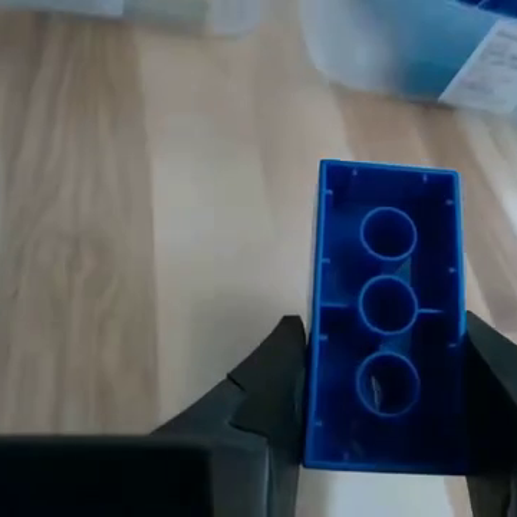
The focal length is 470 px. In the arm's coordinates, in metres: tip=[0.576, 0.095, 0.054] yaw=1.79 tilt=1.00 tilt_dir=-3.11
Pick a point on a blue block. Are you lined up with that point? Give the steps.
Blue block: pixel (385, 338)
Where the gripper would land if lowered vertically: (359, 339)
Offset right in the image ≈ -0.001 m
Offset up in the image ≈ -0.007 m
Image right, in the arm's axes = (cos(yaw), sin(yaw)) = (cos(1.79), sin(1.79)) = (-0.217, 0.976)
Image up, in the arm's axes = (-sin(yaw), cos(yaw)) = (-0.976, -0.217)
Move = offset right * image right + offset up * image up = -0.001 * (-0.217, 0.976) + (-0.007) * (-0.976, -0.217) = (0.007, 0.001) m
Goal = tip + move = (0.576, 0.095) + (0.007, 0.001) = (0.583, 0.096) m
Distance to move = sqrt(0.007^2 + 0.001^2) = 0.007 m
Lined up (within 0.02 m)? 0.007 < 0.02, so yes
